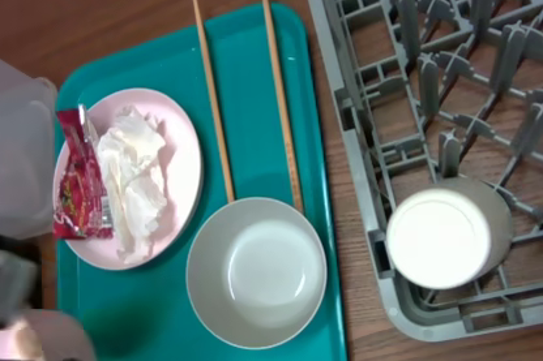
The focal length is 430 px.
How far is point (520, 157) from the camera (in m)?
0.307
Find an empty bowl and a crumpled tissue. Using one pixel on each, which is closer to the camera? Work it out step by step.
Empty bowl: at (255, 273), depth ≈ 37.9 cm
Crumpled tissue: at (133, 172), depth ≈ 42.9 cm
Depths: 37.9 < 42.9
Answer: empty bowl
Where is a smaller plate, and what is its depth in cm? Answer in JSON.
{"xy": [178, 137], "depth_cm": 42.1}
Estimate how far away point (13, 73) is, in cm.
44.1
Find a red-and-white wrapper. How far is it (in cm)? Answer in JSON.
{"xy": [77, 179], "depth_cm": 43.9}
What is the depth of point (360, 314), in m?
0.350
